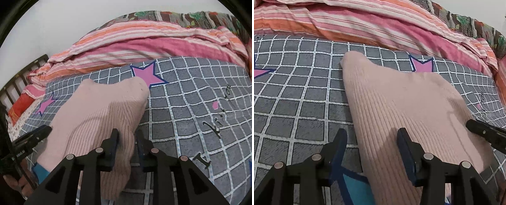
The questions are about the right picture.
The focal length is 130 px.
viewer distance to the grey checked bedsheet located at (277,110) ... 14.9 cm
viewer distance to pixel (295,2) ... 22.9 cm
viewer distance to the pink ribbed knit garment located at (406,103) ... 17.7 cm
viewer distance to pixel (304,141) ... 13.1 cm
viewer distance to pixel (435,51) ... 37.6 cm
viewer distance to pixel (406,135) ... 10.8 cm
